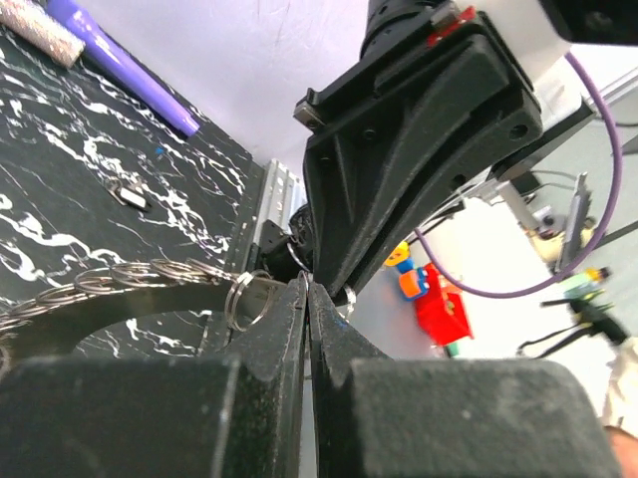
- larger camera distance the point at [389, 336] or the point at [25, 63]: The point at [389, 336].
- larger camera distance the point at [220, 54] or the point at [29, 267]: The point at [220, 54].
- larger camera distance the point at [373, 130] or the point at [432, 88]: The point at [373, 130].
